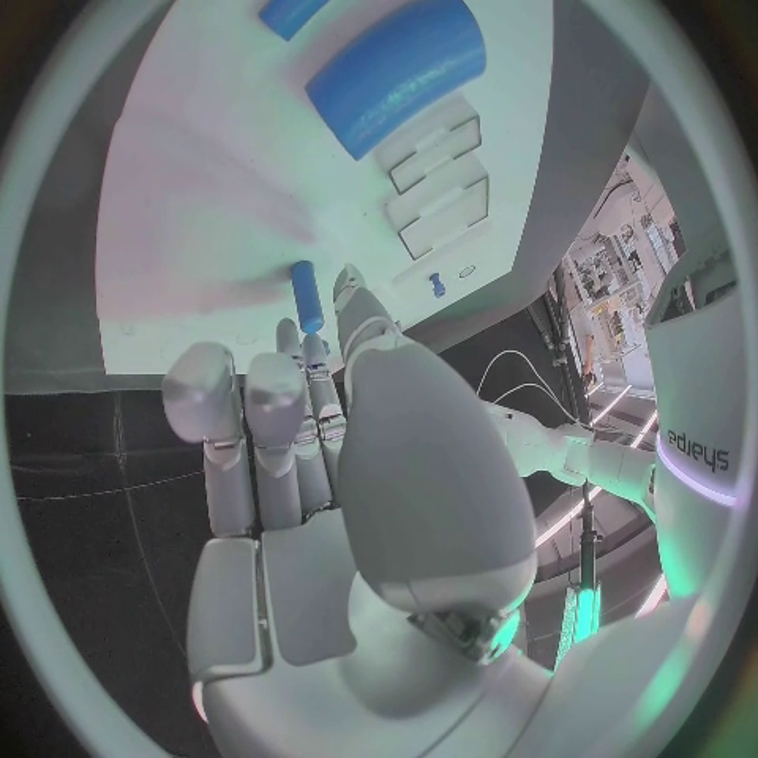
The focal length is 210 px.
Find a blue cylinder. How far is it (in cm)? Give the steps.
Pixel: (303, 277)
Edges: (300, 261), (313, 332)
Apparent size = √((313 − 300)² + (332 − 261)²) = 72 px
Physical size ≈ 4.4 cm
Depth = focal length × physical size ÷ apparent size = 210 × 4.4 ÷ 72 = 12.8 cm
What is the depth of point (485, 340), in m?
0.699
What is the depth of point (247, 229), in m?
0.104
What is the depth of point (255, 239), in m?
0.112
